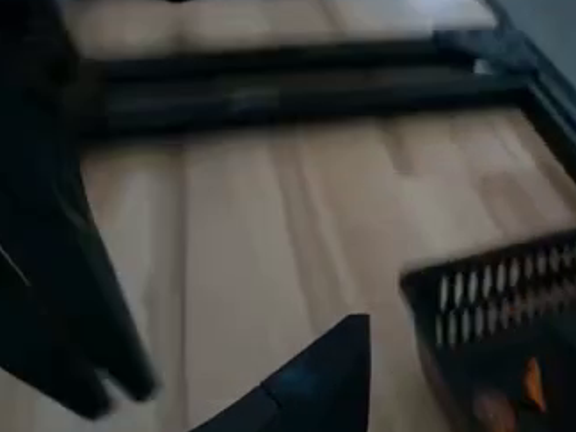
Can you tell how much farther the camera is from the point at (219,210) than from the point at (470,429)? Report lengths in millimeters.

137 mm

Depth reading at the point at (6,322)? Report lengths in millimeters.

109 mm

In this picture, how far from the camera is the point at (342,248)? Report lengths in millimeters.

301 mm

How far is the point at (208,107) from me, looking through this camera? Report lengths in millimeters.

361 mm

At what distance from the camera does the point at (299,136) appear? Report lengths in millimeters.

366 mm

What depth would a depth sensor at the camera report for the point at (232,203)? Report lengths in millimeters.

325 mm

